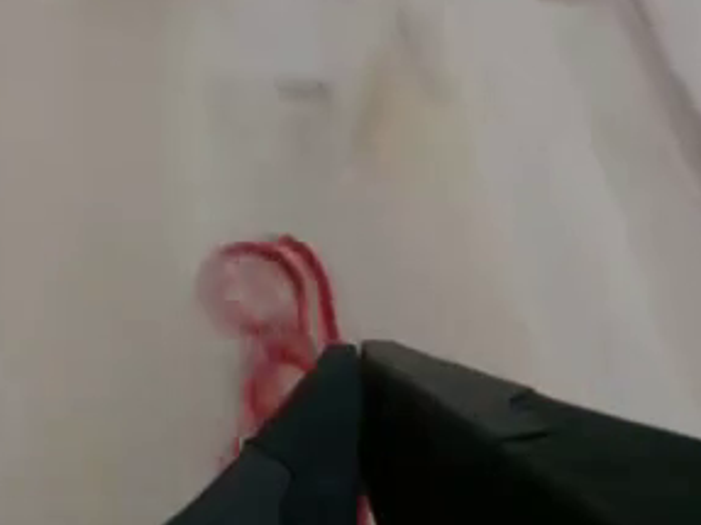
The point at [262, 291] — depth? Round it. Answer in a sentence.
The point at [262, 291] has a depth from the camera of 21 centimetres.
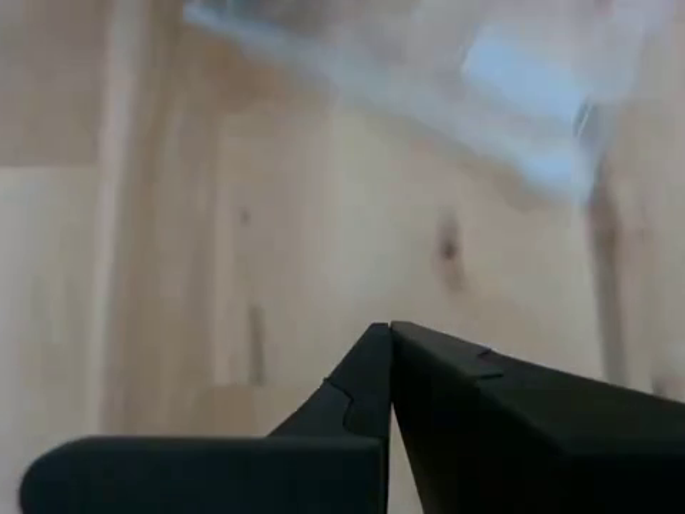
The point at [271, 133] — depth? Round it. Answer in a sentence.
The point at [271, 133] has a depth from the camera of 17 centimetres.
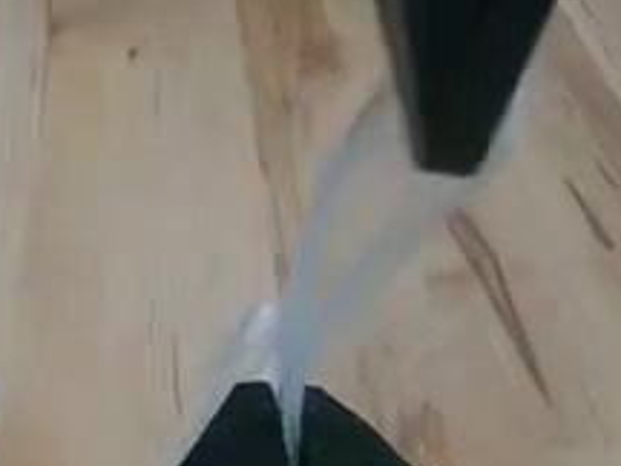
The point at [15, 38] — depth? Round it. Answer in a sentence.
The point at [15, 38] has a depth from the camera of 43 centimetres.
